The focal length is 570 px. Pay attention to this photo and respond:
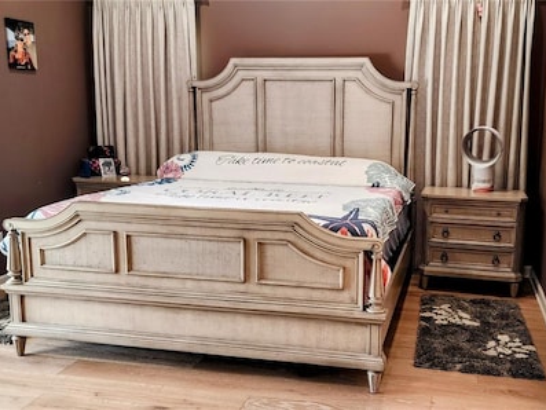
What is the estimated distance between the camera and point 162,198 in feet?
10.4

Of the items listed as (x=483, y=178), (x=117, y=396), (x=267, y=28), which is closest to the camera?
(x=117, y=396)

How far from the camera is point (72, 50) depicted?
4.64 m

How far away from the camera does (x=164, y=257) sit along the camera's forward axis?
265 cm

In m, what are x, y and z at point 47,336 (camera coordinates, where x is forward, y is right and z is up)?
(2.85, -1.07, -0.63)

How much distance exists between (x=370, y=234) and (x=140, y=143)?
2831 millimetres

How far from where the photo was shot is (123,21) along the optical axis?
467 centimetres

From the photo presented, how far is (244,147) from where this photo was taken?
4.46 meters

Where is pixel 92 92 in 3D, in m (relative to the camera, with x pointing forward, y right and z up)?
(4.91, -1.48, 0.93)

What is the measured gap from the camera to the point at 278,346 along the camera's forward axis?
2.52 meters

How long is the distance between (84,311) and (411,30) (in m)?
2.83

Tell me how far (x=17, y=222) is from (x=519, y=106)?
3168 mm

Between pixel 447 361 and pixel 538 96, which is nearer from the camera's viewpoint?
pixel 447 361

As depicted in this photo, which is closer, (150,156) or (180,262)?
(180,262)

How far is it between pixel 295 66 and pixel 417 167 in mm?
1175

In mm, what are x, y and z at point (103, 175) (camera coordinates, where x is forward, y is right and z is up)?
(4571, -1299, 229)

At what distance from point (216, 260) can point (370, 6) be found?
8.28ft

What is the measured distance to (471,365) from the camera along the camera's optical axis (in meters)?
2.61

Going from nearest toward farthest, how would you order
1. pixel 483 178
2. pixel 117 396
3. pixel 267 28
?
pixel 117 396 < pixel 483 178 < pixel 267 28

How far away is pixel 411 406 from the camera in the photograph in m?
2.29

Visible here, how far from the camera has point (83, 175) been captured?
182 inches

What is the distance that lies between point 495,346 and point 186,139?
2856 millimetres
